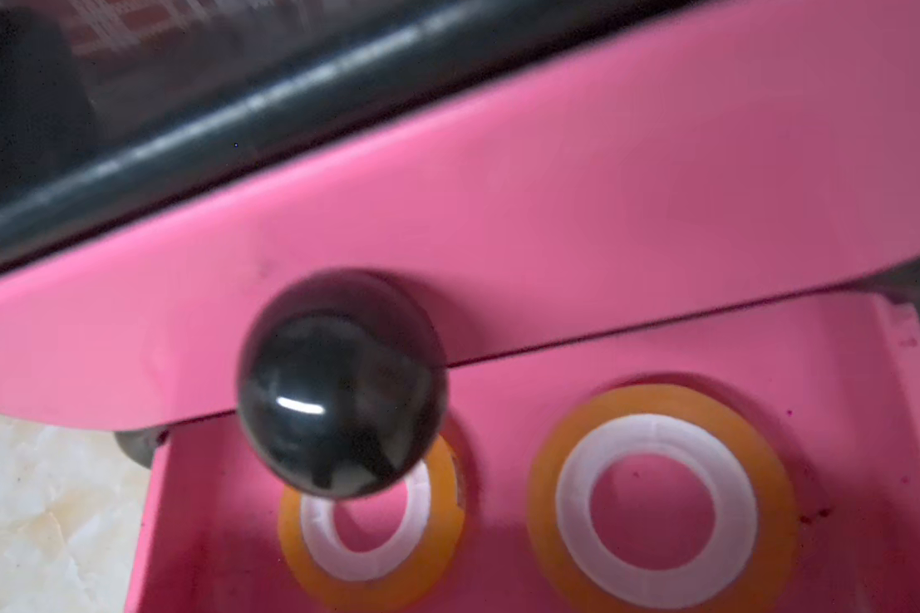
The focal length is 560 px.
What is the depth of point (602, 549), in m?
0.13
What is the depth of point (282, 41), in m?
0.07
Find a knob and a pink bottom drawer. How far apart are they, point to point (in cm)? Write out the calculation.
Knob: pixel (341, 365), depth ≈ 7.1 cm
Pink bottom drawer: pixel (901, 590), depth ≈ 10.2 cm
Difference in the image plane ≈ 10.6 cm
Depth difference = 10.2 − 7.1 = 3.1 cm
Straight-line distance = √(difference in the image plane² + depth difference²) = √(10.6² + 3.1²) = 11.0 cm
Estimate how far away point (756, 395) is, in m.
0.13
